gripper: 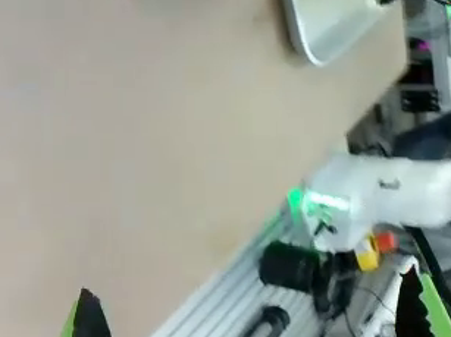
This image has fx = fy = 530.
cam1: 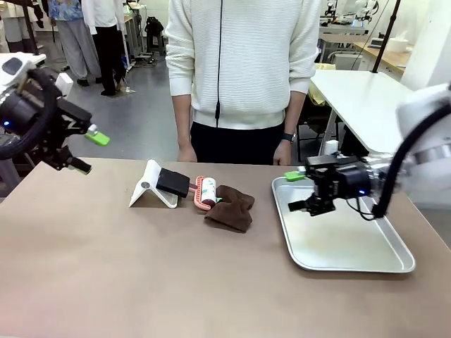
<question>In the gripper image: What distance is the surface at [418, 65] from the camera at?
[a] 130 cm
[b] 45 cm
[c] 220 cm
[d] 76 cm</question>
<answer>c</answer>
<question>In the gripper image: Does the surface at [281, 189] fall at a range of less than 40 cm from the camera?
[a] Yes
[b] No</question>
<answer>b</answer>
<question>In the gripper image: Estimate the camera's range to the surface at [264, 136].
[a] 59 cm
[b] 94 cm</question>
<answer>a</answer>
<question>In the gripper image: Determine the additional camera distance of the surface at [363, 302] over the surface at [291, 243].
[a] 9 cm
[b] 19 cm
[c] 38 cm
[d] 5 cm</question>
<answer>b</answer>
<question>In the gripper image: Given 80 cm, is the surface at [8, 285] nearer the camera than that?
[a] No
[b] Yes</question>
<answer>b</answer>
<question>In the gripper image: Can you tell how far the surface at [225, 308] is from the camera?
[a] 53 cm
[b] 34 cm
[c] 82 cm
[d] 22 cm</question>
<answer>c</answer>
